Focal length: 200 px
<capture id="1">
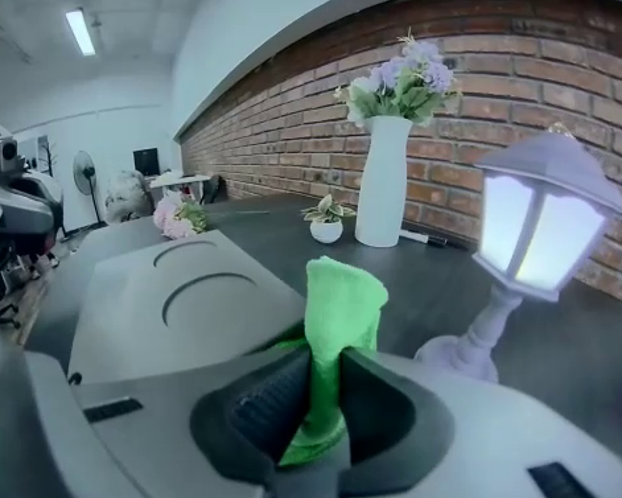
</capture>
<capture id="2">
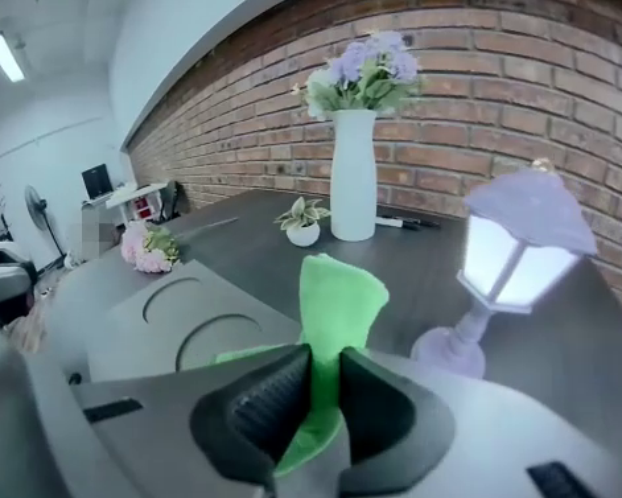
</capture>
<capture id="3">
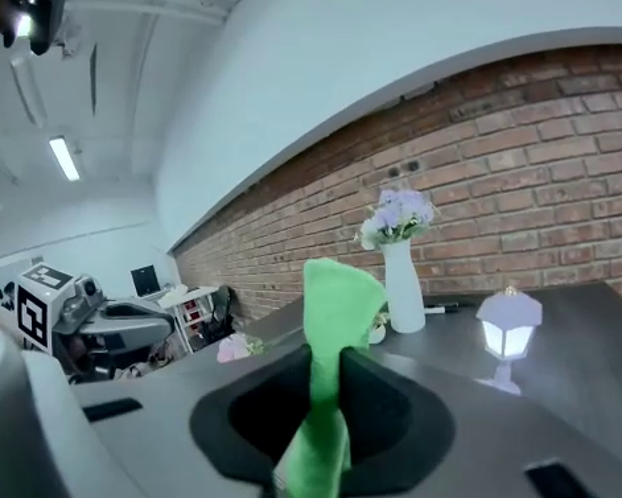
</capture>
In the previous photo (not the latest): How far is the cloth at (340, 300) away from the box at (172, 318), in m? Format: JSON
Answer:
{"estimate_m": 0.185}
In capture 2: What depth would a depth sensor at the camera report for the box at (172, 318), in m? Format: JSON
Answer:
{"estimate_m": 0.183}
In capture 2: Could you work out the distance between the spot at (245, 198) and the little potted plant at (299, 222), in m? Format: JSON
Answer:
{"estimate_m": 0.495}
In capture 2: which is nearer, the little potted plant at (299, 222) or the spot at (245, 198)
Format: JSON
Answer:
{"estimate": "little potted plant at (299, 222)"}
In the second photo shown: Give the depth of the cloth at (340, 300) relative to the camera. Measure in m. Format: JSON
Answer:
{"estimate_m": 0.105}
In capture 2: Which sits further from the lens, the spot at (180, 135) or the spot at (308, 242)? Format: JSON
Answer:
{"estimate": "spot at (180, 135)"}
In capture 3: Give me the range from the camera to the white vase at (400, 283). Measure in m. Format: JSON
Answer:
{"estimate_m": 0.456}
